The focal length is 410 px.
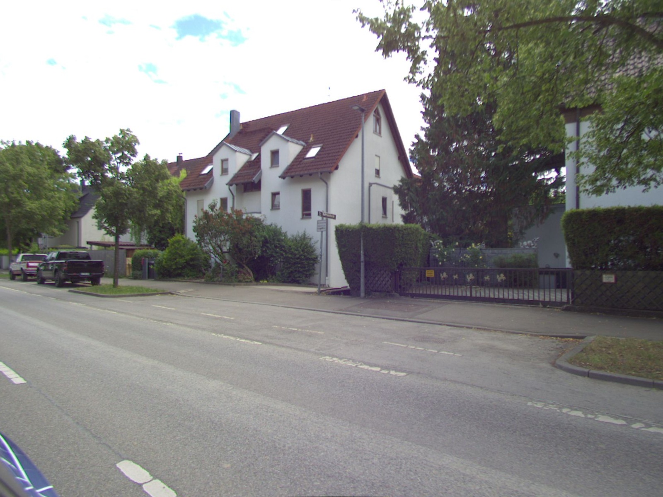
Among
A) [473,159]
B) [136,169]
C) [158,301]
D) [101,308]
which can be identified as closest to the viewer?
[101,308]

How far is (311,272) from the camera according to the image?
2130 cm

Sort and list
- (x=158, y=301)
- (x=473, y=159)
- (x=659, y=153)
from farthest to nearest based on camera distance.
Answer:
1. (x=473, y=159)
2. (x=158, y=301)
3. (x=659, y=153)

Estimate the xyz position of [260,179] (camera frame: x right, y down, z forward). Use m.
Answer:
(-4.35, -4.08, 25.25)

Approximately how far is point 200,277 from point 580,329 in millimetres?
20405

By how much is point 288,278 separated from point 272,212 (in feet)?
16.3

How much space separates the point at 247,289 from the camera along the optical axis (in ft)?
58.8

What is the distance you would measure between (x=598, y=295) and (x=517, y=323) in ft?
7.11

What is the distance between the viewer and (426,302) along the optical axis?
11847mm

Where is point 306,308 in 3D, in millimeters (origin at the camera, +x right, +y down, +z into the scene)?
(-743, 1722, 12199)

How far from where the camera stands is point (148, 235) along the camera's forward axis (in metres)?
31.6

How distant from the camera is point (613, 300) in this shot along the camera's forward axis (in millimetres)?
9116

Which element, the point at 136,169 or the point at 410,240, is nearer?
the point at 410,240

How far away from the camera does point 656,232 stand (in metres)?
8.63

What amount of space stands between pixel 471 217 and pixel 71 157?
56.5 feet

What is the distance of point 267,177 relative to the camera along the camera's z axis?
964 inches

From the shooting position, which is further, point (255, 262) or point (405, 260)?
point (255, 262)

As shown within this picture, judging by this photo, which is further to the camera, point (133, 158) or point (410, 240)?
point (133, 158)

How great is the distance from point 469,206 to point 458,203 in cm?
52

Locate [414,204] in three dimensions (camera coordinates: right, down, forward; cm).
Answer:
(385, -196, 1898)

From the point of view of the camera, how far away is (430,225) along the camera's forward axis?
22029mm

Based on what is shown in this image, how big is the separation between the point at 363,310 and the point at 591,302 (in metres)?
5.51

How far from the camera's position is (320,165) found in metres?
22.1
